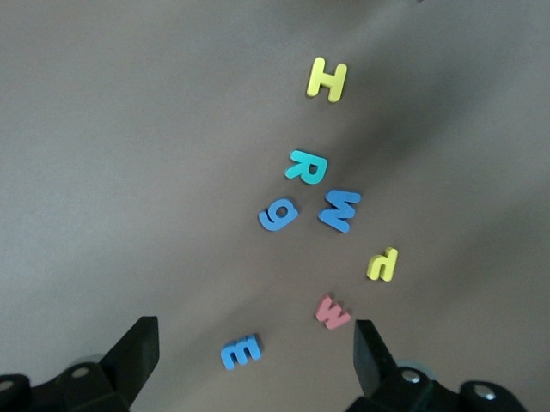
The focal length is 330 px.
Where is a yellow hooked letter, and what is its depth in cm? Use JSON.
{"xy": [382, 263], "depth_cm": 32.9}
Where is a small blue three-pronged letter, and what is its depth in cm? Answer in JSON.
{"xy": [241, 350], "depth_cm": 32.6}
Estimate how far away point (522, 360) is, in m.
0.384
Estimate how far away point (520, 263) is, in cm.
35.8
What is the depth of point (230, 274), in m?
0.316
